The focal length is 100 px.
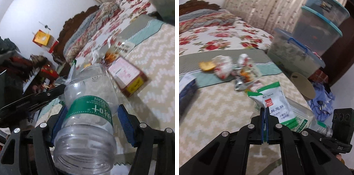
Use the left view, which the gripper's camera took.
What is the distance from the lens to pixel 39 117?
2.550ft

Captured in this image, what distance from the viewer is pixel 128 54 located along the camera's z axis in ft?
0.853

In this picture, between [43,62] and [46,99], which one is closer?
[46,99]

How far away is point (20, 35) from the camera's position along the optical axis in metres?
1.851

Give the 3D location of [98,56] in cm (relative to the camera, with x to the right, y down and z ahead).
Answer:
(3.9, -11.1, 33.2)

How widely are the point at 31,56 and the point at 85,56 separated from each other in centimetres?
193.8

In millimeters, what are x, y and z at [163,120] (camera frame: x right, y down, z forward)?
(109, 49, 102)

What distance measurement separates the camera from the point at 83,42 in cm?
137.6

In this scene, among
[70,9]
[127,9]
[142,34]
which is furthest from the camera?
[70,9]

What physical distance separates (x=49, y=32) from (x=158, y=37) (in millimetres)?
2500

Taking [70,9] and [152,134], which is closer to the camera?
[152,134]

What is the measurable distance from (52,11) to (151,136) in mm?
2723

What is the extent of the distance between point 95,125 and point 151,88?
0.423ft

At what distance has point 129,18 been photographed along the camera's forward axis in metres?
0.574

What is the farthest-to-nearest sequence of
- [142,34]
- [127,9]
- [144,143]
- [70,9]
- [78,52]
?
1. [70,9]
2. [78,52]
3. [127,9]
4. [142,34]
5. [144,143]

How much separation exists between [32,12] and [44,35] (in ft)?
2.729

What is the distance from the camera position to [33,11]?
159.3cm

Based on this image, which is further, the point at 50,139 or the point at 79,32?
the point at 79,32

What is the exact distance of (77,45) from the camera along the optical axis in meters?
1.410

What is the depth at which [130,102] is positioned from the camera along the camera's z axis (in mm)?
172

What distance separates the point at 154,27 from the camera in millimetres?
213

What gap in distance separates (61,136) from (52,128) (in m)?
0.012

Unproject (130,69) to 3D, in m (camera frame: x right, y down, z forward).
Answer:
(0.090, -0.037, 0.183)
